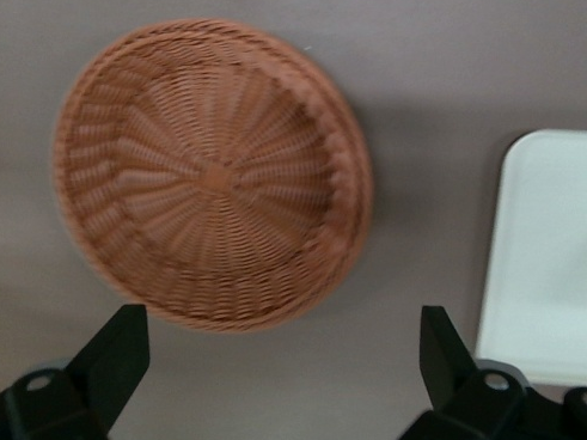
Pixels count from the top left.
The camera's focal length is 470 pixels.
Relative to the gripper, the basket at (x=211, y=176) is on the left.
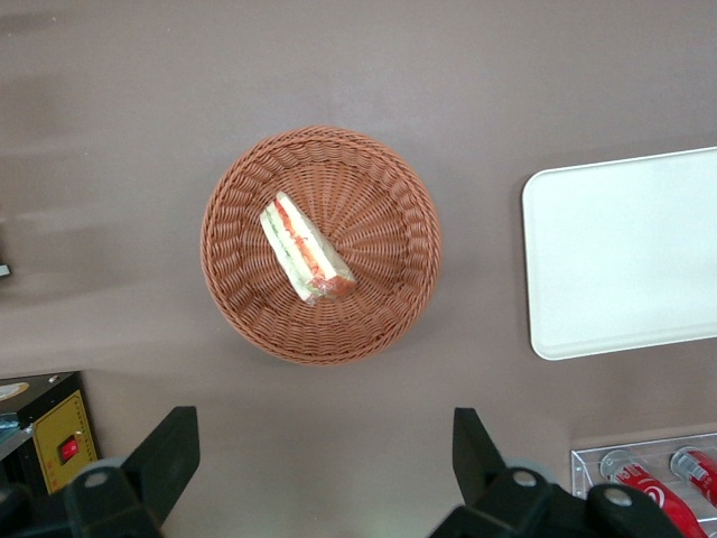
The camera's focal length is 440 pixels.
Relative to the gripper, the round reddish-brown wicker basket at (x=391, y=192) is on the right.
